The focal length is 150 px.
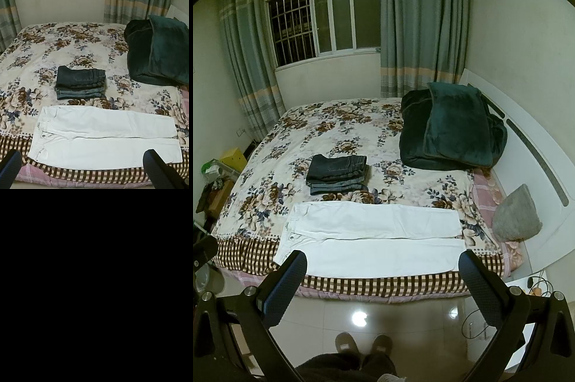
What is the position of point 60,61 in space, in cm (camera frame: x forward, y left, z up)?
(117.2, 27.2, 27.7)

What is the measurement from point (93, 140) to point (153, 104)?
473mm

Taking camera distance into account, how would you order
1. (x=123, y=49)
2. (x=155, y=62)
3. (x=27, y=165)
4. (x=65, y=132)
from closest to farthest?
(x=27, y=165) < (x=65, y=132) < (x=155, y=62) < (x=123, y=49)

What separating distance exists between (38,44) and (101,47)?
0.634 meters

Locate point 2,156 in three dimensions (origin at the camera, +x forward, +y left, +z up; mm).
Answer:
(626, 488, -327)

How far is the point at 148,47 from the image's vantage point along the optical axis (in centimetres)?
103.8

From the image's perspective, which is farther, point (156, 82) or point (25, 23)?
point (25, 23)

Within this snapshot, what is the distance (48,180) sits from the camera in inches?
24.33

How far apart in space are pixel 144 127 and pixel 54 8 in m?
1.914

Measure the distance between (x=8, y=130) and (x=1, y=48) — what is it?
6.321 ft

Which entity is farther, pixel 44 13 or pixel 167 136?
pixel 44 13

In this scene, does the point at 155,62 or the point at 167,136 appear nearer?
the point at 167,136

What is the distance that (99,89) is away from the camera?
35.60 inches

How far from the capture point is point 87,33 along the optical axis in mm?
1502

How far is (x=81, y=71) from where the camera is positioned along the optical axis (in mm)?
935

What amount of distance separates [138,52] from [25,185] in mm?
1359

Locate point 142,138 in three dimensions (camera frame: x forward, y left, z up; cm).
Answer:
(76.2, -26.8, -23.8)

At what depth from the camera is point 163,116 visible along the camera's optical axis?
0.863 metres

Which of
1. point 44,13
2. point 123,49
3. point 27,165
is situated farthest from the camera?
point 44,13

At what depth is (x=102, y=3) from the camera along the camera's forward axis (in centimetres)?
173.0

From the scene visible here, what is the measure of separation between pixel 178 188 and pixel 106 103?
847 mm

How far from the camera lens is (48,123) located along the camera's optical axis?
0.788 meters

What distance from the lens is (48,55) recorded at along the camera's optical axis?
1.224 meters
